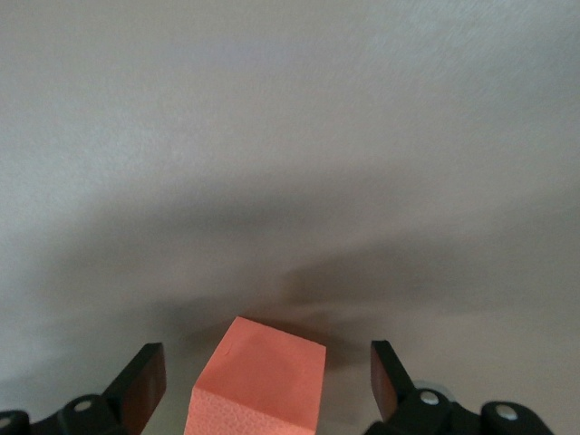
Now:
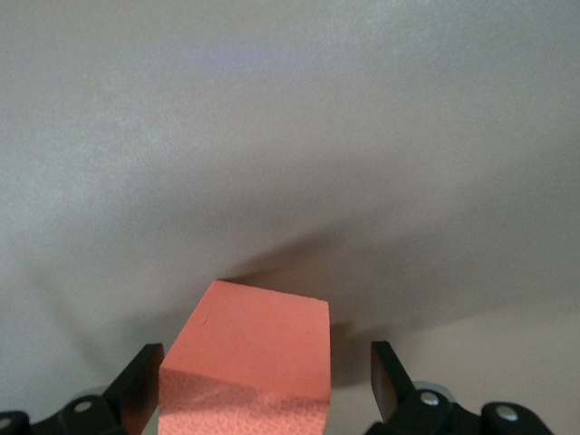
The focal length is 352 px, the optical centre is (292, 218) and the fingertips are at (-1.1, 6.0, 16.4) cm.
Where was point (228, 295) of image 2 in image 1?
[247, 332]
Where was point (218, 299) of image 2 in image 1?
[239, 334]
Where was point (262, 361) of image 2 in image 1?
[268, 393]
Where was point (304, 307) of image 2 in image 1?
[306, 350]
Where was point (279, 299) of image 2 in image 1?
[287, 340]
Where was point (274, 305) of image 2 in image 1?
[281, 346]
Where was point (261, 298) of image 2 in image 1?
[273, 337]
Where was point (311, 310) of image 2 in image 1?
[310, 353]
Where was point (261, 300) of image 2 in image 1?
[272, 339]
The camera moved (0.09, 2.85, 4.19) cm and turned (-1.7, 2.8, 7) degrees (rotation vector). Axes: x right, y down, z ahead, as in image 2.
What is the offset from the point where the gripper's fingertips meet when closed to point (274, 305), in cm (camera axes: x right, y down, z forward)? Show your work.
Same point in image 1: (281, 346)
Lens distortion: small
Without the rotation = (281, 346) rotated by (1.7, -2.8, -7) degrees = (279, 336)
Disparity in y = 336 − 305 = 31 px
Pixels from centre = 336 − 218 = 118 px
Depth = (focal length × move down − pixels from centre × move ahead) / disparity = (352 × 2.85 − 118 × 4.19) / 31 = (1003.2 − 494.42) / 31 = 508.78 / 31 = 16.4 cm
Right of the camera = (x − centre x) × depth / focal length = (274 − 292) × 16.4 / 352 = -0.8 cm
Down from the camera = (y − centre y) × depth / focal length = (305 − 218) × 16.4 / 352 = 4.1 cm
Offset = (right, down, depth) − fingertips = (-0.8, 4.1, 16.4) − (-1.1, 6.0, 16.4) = (0.3, -1.9, 0.0) cm
Between the fingers? no
